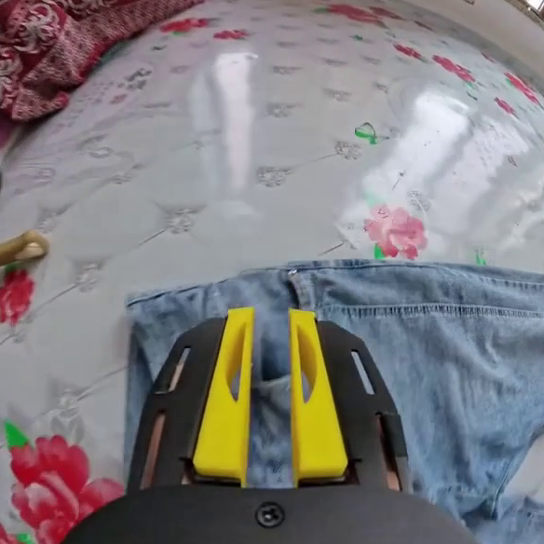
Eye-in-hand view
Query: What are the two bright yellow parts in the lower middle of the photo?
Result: Gripper fingers
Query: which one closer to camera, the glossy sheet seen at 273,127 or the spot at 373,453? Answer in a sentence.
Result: It looks like the spot at 373,453 is nearer.
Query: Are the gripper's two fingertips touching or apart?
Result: Apart
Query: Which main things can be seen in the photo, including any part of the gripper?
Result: Blue denim garment, shiny floral covering, dark red patterned cloth, rounded tan object at the left edge, black and yellow gripper
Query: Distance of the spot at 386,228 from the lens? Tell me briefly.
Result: 25.8 centimetres or so.
